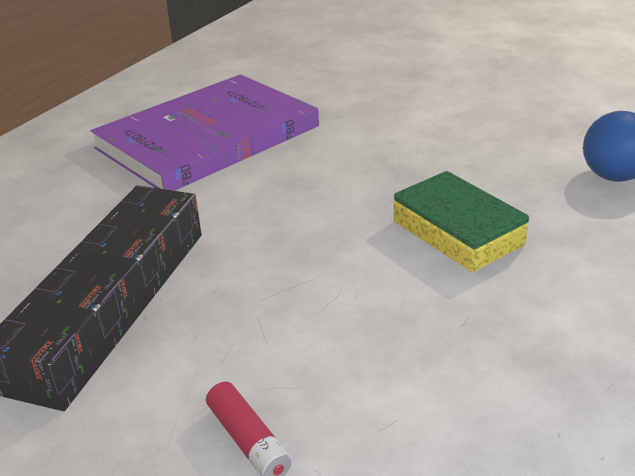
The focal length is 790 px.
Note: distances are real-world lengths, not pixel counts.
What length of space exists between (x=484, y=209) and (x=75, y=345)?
0.975 feet

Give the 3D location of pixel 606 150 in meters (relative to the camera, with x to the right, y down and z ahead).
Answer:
(0.226, -0.068, 0.618)

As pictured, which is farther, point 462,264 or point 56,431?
point 462,264

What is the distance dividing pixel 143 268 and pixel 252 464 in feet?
0.552

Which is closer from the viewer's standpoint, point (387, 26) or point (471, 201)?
point (471, 201)

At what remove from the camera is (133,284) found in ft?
1.691

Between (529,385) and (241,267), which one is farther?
(241,267)

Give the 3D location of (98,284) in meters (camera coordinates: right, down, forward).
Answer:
(-0.138, 0.029, 0.497)

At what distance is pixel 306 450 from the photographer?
43.0cm

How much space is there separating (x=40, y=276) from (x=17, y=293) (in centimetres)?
2.1

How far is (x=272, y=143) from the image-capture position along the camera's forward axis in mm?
720

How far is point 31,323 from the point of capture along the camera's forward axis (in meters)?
0.468

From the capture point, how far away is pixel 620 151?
0.613m

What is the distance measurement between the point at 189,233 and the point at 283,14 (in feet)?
1.717

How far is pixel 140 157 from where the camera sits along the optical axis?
67.6 centimetres

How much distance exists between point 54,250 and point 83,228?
0.105 feet

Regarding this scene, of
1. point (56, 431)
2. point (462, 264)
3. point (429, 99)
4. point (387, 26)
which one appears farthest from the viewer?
point (387, 26)

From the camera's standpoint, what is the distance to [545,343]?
0.493 meters

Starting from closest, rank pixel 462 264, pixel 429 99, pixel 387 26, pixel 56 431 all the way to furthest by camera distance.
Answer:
pixel 56 431 < pixel 462 264 < pixel 429 99 < pixel 387 26

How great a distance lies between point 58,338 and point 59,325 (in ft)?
0.037

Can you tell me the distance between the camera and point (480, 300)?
1.738 ft

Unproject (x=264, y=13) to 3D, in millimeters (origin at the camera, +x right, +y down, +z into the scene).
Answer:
(-68, -291, 1026)

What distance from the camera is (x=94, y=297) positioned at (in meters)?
0.486
